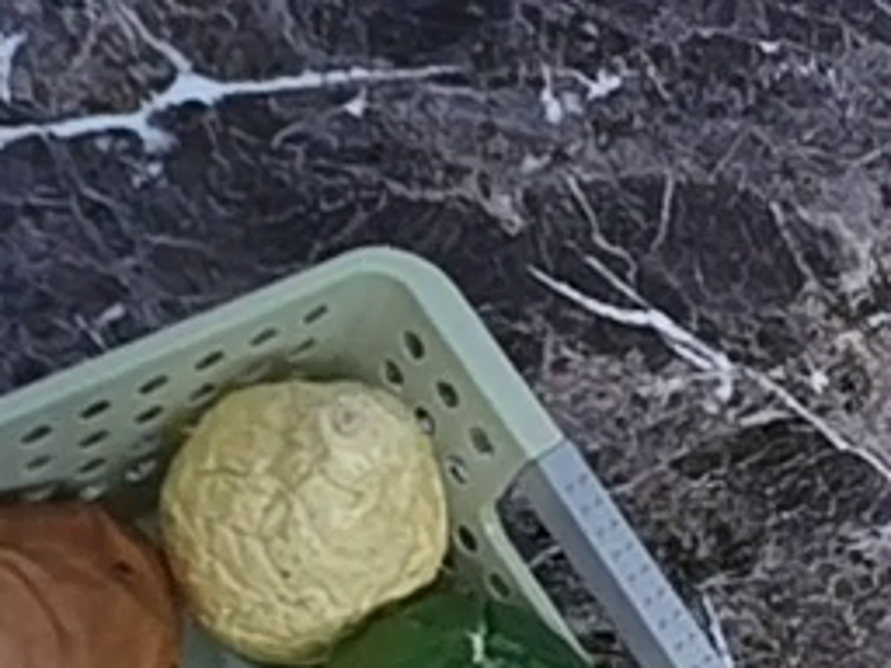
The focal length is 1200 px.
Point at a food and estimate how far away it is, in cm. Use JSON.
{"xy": [308, 513], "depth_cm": 25.2}
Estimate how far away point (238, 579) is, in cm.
26.0
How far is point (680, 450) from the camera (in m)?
0.37
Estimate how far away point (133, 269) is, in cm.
36.9
